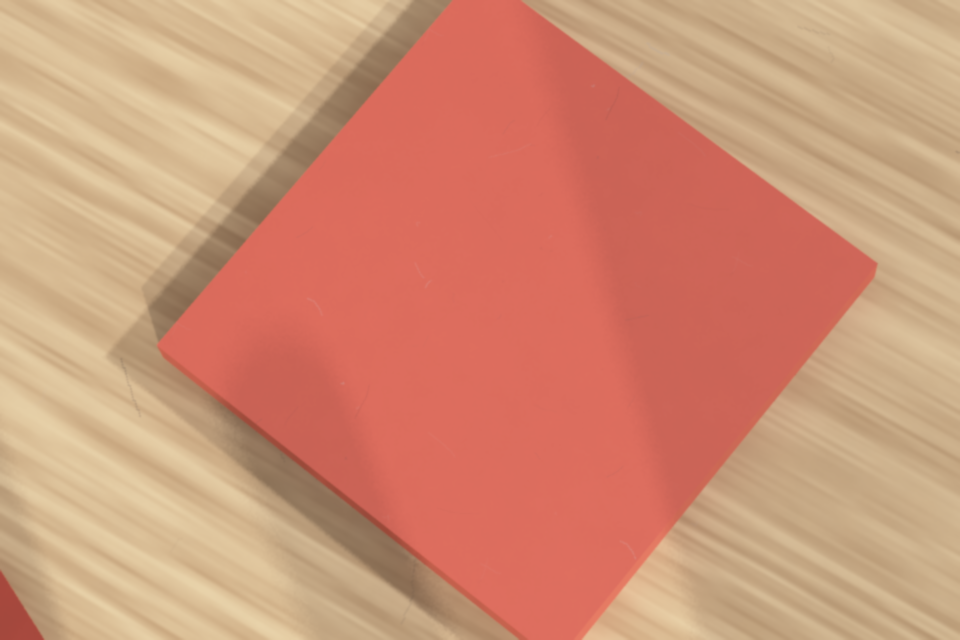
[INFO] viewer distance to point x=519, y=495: 63 cm
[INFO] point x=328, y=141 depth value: 67 cm
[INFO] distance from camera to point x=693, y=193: 65 cm
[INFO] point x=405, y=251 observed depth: 65 cm
